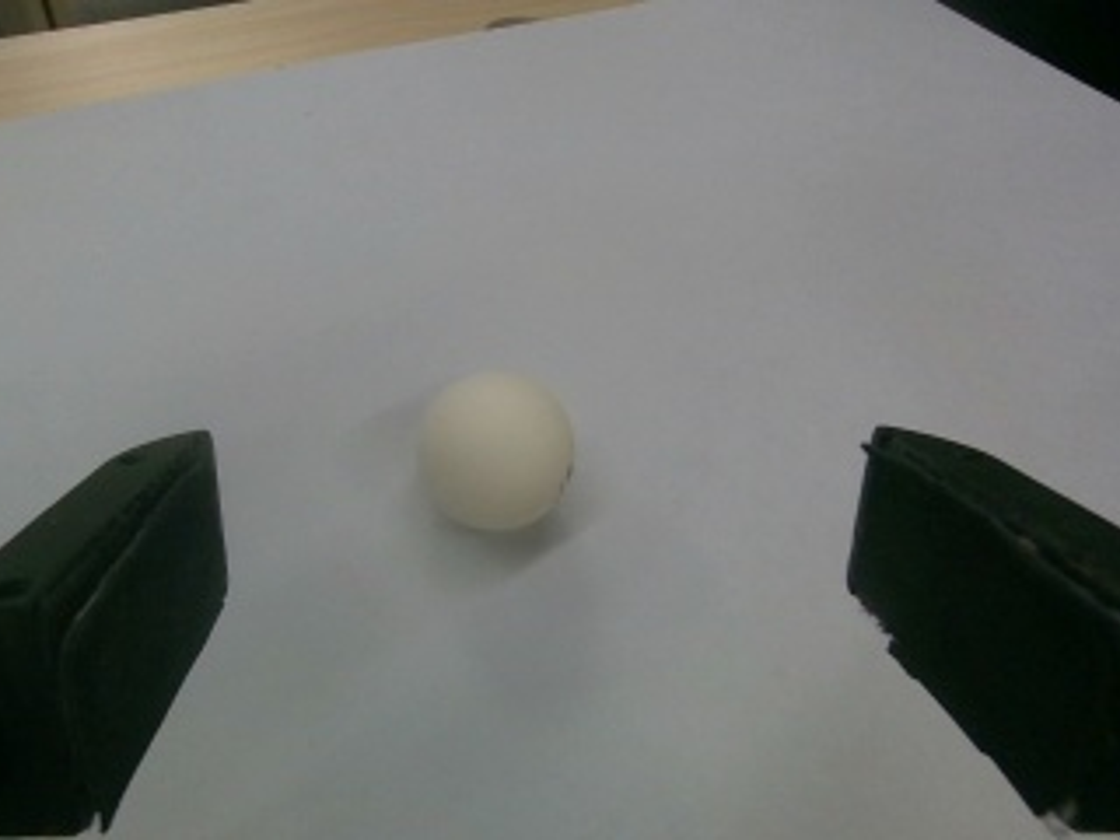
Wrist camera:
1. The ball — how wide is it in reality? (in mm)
37 mm
